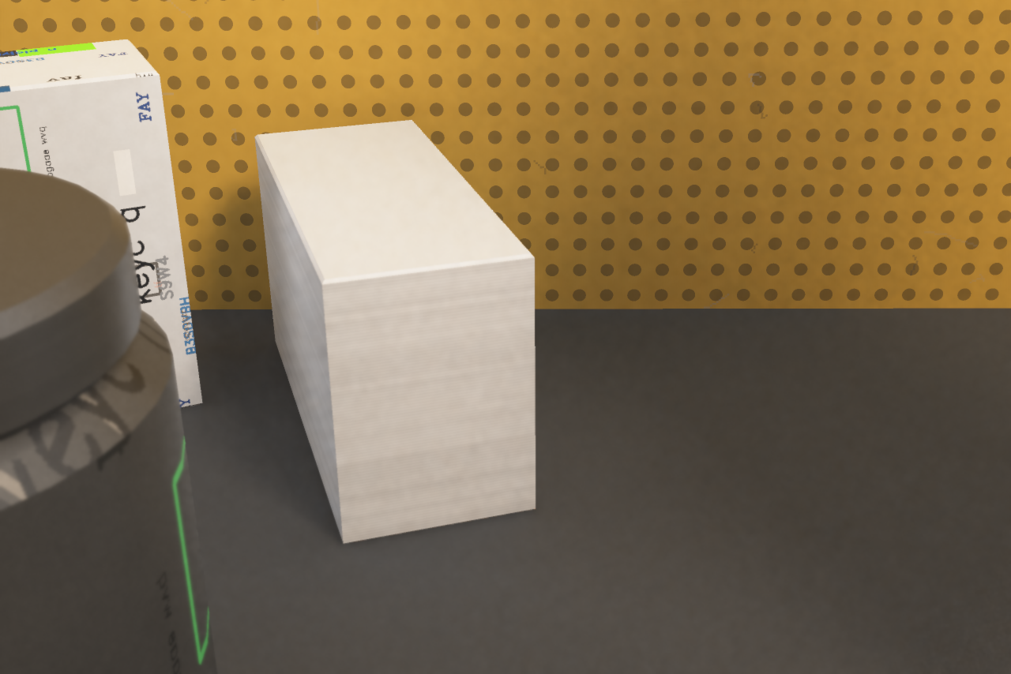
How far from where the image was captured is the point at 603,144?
1.195 ft

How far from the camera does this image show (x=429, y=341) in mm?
261

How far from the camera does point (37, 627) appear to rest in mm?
149

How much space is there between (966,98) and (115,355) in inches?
10.78

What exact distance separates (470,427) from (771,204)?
14.2 centimetres

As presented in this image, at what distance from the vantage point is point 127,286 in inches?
6.40

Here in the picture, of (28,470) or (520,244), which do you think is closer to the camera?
(28,470)

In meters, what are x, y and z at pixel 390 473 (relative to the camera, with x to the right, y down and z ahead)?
(-0.024, 0.029, 0.271)

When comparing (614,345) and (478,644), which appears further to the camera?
(614,345)

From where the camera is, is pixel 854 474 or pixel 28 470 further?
pixel 854 474

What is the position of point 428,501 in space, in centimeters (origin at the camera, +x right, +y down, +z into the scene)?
(-1.7, 3.6, 27.7)

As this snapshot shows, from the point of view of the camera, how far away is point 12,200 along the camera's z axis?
0.575 ft

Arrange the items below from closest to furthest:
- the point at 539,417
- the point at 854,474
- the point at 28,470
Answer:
the point at 28,470 → the point at 854,474 → the point at 539,417

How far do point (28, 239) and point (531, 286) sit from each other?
0.12 m

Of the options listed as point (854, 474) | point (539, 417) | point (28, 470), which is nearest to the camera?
point (28, 470)

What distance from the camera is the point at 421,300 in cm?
25.6

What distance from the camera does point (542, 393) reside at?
33.7 cm

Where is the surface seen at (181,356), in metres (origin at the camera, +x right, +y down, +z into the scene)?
(-0.083, 0.005, 0.326)

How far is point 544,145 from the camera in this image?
0.36 metres

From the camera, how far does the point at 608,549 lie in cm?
27.2

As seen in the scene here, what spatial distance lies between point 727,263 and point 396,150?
0.11 m

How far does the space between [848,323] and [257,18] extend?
0.624 ft

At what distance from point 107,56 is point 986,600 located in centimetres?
23.5
